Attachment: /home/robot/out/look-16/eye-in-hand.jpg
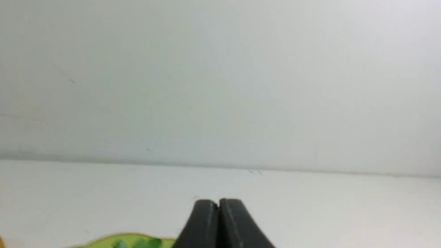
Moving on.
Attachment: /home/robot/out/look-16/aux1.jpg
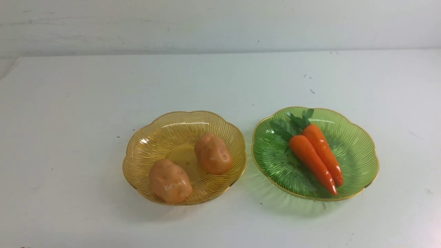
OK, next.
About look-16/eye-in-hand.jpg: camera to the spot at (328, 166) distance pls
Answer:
The spot at (328, 166) sits about 712 millimeters away.
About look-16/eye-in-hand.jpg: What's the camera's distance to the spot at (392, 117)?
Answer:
Roughly 681 millimeters.
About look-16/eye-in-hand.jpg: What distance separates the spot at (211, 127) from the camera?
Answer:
That's 653 millimeters.
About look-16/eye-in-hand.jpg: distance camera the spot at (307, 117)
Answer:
It's roughly 664 millimeters from the lens.
